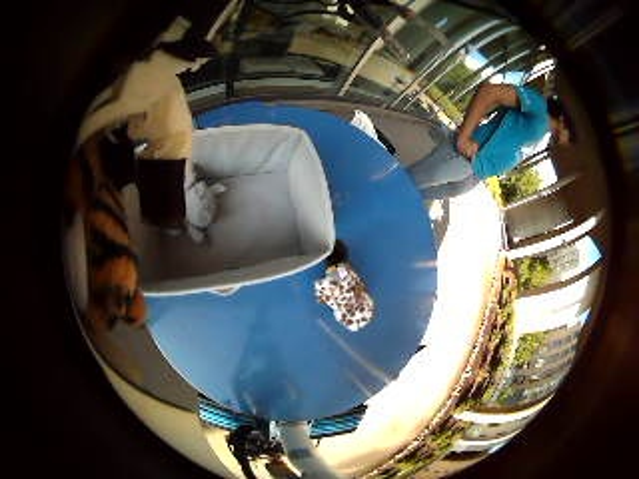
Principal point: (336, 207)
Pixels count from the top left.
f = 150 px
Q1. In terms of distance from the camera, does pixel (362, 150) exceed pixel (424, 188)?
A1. no

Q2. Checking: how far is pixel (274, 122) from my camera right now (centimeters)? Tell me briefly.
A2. In camera coordinates, pixel (274, 122) has a depth of 39.7 cm.

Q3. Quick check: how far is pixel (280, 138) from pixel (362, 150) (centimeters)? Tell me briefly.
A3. As the crow flies, pixel (280, 138) to pixel (362, 150) is 37.2 cm.

